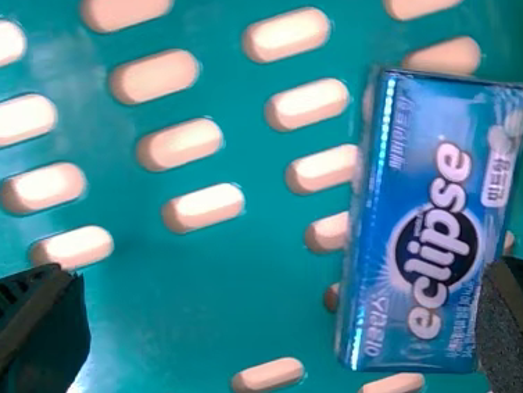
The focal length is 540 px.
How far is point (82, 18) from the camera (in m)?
0.133
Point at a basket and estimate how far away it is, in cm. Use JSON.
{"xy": [89, 109], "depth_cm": 14.0}
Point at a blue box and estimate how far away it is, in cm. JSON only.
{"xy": [444, 139], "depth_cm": 13.3}
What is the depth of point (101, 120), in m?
0.141
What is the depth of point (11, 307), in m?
0.098
